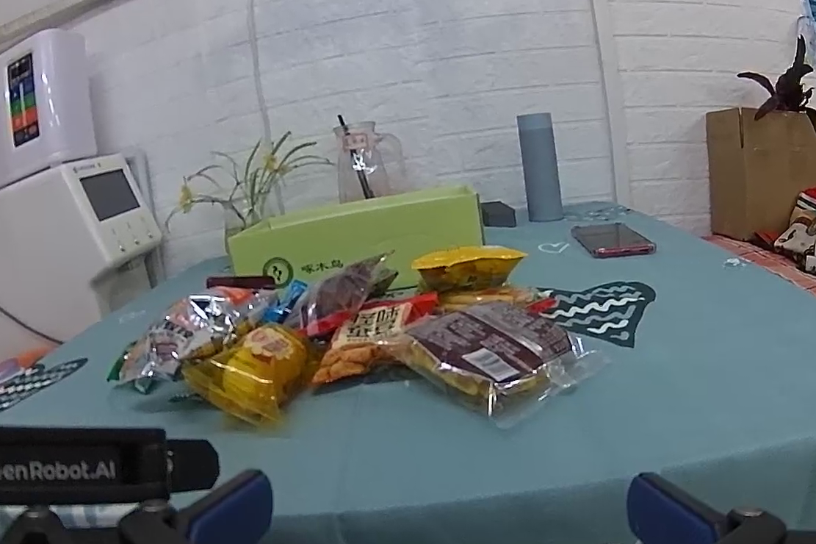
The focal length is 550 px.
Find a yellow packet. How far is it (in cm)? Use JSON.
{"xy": [468, 267], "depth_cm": 45.5}
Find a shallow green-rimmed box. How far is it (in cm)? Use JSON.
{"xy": [309, 244], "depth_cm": 56.9}
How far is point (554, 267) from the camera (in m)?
0.591
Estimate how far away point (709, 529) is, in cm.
9.0
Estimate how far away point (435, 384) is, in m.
0.339
